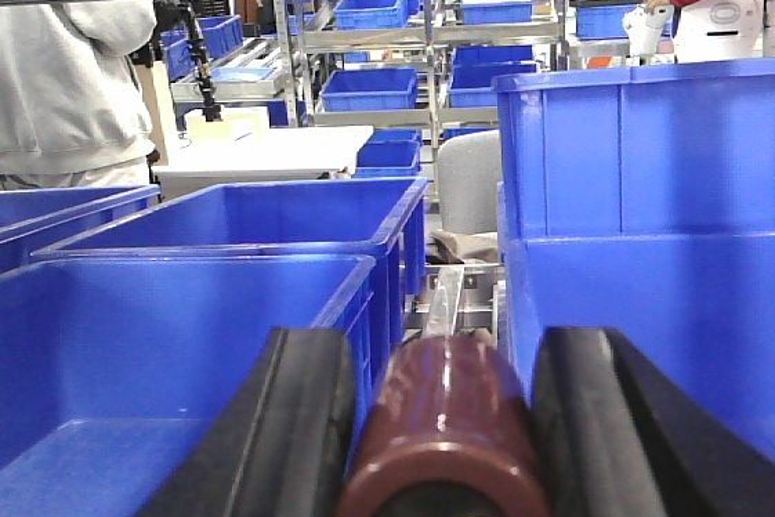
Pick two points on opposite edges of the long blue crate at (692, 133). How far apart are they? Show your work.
Real span ≈ 13.6 cm
Opposite edges: (689, 63), (698, 229)
Span in pixels = √((698 − 689)² + (229 − 63)²) = 166 px
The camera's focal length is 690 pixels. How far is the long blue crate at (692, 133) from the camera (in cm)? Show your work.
Distance = focal length × real span / span in pixels = 690 × 13.6 / 166 = 56.5 cm
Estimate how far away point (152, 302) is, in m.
0.62
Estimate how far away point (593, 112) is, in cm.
56.6
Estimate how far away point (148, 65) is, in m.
1.67
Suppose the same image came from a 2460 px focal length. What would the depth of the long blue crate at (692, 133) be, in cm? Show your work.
Distance = focal length × real span / span in pixels = 2460 × 13.6 / 166 = 201.5 cm
